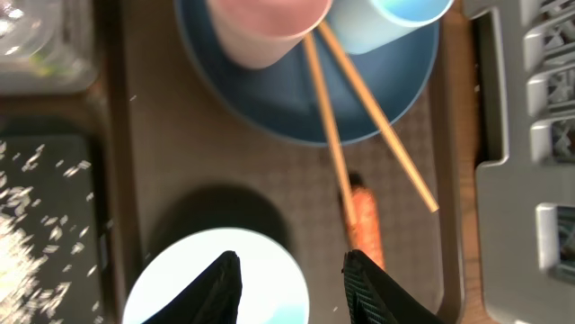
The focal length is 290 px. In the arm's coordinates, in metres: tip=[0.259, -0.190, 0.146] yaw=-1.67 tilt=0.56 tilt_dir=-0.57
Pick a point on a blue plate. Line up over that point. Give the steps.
Blue plate: pixel (268, 94)
Where the gripper would land: (238, 208)
Error right in the image ≈ 0.023 m
Error up in the image ≈ 0.097 m
Image right, in the arm's axes = (cos(yaw), sin(yaw)) = (cos(-1.67), sin(-1.67)) = (-0.099, -0.995)
Image up, in the arm's axes = (-sin(yaw), cos(yaw)) = (0.995, -0.099)
Move = error right × image right + error up × image up = 0.023 × (-0.099, -0.995) + 0.097 × (0.995, -0.099) = (0.094, -0.032) m
Target = tip + move = (0.259, -0.190) + (0.094, -0.032) = (0.353, -0.222) m
Length of the move = √(0.094² + (-0.032)²) = 0.099 m
Lined up already (within 0.02 m)? 0.099 ≥ 0.02, so no
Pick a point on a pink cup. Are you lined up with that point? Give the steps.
Pink cup: pixel (260, 26)
Where the gripper would land: (238, 208)
Error right in the image ≈ 0.002 m
Error up in the image ≈ 0.112 m
Image right, in the arm's axes = (cos(yaw), sin(yaw)) = (cos(-1.67), sin(-1.67)) = (-0.099, -0.995)
Image up, in the arm's axes = (-sin(yaw), cos(yaw)) = (0.995, -0.099)
Move = error right × image right + error up × image up = 0.002 × (-0.099, -0.995) + 0.112 × (0.995, -0.099) = (0.111, -0.013) m
Target = tip + move = (0.259, -0.190) + (0.111, -0.013) = (0.370, -0.203) m
Length of the move = √(0.111² + (-0.013)²) = 0.112 m
Lined up (within 0.02 m)? 0.112 ≥ 0.02, so no
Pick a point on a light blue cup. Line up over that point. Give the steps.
Light blue cup: pixel (370, 22)
Where the gripper would land: (238, 208)
Error right in the image ≈ 0.078 m
Error up in the image ≈ 0.131 m
Image right, in the arm's axes = (cos(yaw), sin(yaw)) = (cos(-1.67), sin(-1.67)) = (-0.099, -0.995)
Image up, in the arm's axes = (-sin(yaw), cos(yaw)) = (0.995, -0.099)
Move = error right × image right + error up × image up = 0.078 × (-0.099, -0.995) + 0.131 × (0.995, -0.099) = (0.123, -0.091) m
Target = tip + move = (0.259, -0.190) + (0.123, -0.091) = (0.382, -0.281) m
Length of the move = √(0.123² + (-0.091)²) = 0.153 m
Lined up already (within 0.02 m)? 0.153 ≥ 0.02, so no
